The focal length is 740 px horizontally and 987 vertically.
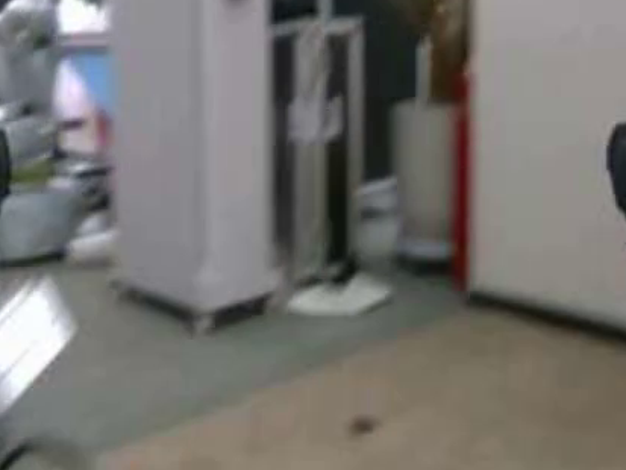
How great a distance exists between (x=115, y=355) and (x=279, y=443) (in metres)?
0.63

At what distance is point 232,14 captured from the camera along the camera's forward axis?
2.06 meters

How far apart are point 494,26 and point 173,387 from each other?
45.81 inches

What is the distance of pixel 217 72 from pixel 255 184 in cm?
28.1

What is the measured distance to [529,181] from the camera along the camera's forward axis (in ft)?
6.92

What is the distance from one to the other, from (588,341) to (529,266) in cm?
21.1

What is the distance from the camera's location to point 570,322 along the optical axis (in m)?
2.14

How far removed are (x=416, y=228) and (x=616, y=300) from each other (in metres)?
0.69

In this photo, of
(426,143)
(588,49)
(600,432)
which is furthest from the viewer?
(426,143)

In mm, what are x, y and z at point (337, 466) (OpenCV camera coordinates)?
(44, 339, 1506)

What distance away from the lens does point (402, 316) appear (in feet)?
7.26

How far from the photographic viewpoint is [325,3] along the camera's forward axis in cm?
277.2

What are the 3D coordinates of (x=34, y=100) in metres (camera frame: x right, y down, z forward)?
(-1.084, -0.393, 2.778)

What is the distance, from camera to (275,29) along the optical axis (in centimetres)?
248.2

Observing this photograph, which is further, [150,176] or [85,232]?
[85,232]

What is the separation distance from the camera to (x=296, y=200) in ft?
7.58

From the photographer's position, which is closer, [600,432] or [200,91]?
[600,432]

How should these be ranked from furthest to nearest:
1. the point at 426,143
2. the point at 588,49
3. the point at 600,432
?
1. the point at 426,143
2. the point at 588,49
3. the point at 600,432

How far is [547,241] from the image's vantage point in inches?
82.71

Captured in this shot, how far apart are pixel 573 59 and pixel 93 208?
6.229ft

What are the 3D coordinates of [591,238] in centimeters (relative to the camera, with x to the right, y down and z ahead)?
(73.3, 0.1, 203.4)

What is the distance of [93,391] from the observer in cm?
180.0
